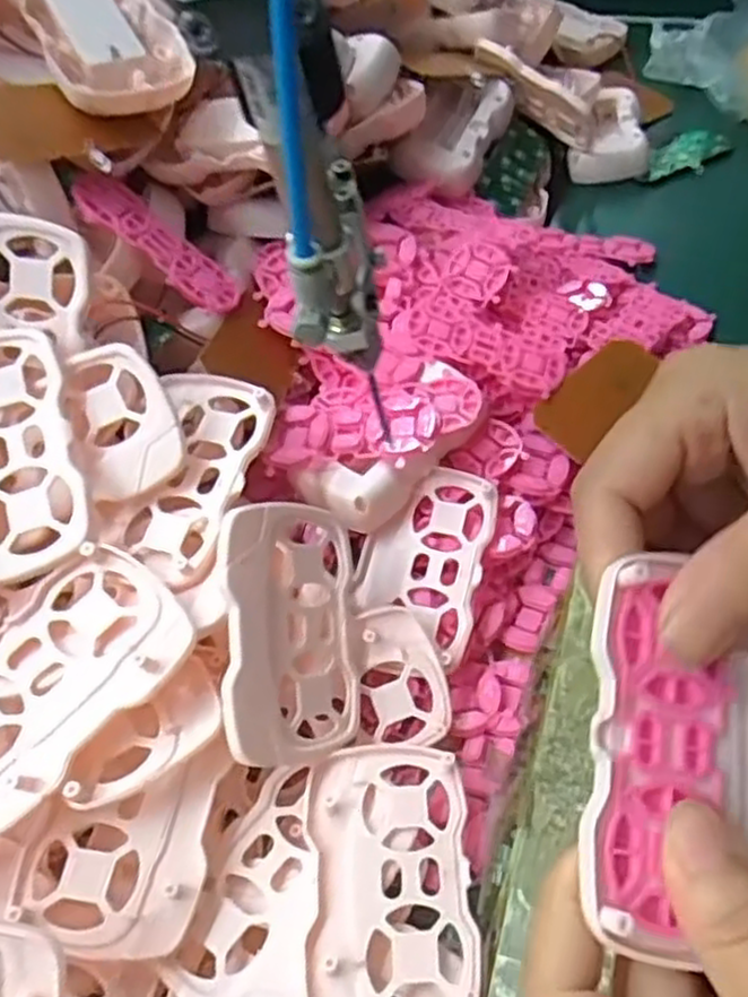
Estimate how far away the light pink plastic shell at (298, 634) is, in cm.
29.2
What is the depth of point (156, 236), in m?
0.35
